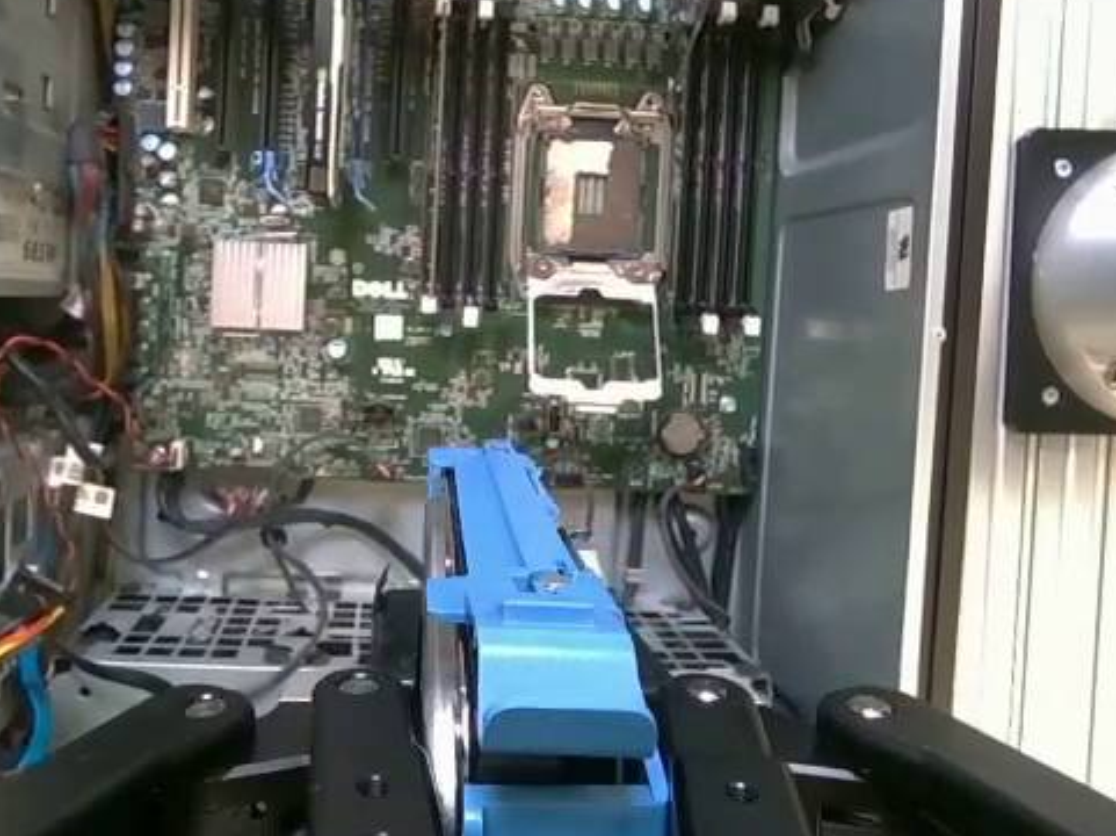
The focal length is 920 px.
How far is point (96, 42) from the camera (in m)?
0.430
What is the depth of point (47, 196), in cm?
38.8
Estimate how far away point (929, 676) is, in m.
0.311
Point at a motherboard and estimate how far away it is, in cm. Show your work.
Location: (444, 152)
Edges: (127, 159), (769, 185)
Apparent size = √((769 - 127)² + (185 - 159)²) = 643 px
Actual size ≈ 31.3 cm
Depth = focal length × actual size / apparent size = 920 × 31.3 / 643 = 44.8 cm
